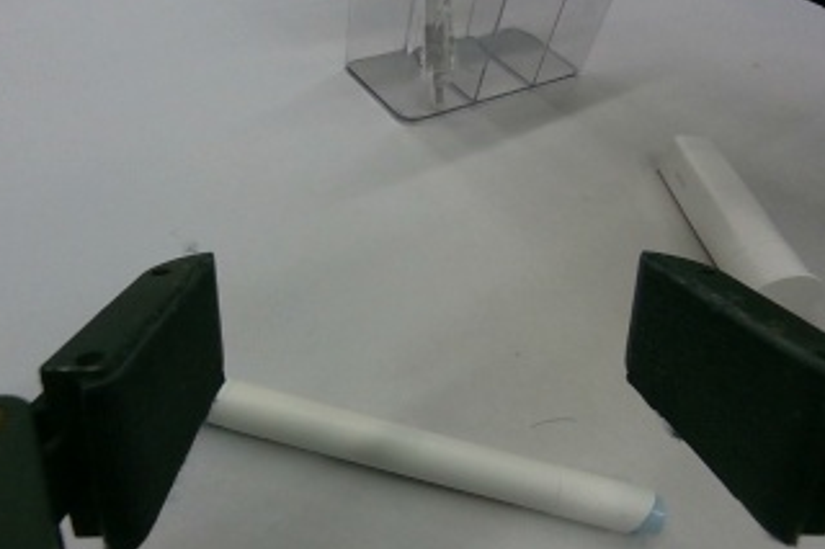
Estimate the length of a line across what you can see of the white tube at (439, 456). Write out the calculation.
Real size ≈ 1.1 cm
Opposite edges: (433, 480), (444, 438)
Size in pixels = √((444 - 433)² + (480 - 438)²) = 43 px
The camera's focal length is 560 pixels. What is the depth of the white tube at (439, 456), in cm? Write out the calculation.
Depth = focal length · real size / size in pixels = 560 · 1.1 / 43 = 14.3 cm
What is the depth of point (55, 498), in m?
0.063
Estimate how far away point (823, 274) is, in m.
0.231
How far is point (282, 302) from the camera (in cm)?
18.6
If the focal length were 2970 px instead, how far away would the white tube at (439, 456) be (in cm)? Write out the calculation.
Depth = focal length · real size / size in pixels = 2970 · 1.1 / 43 = 76.0 cm
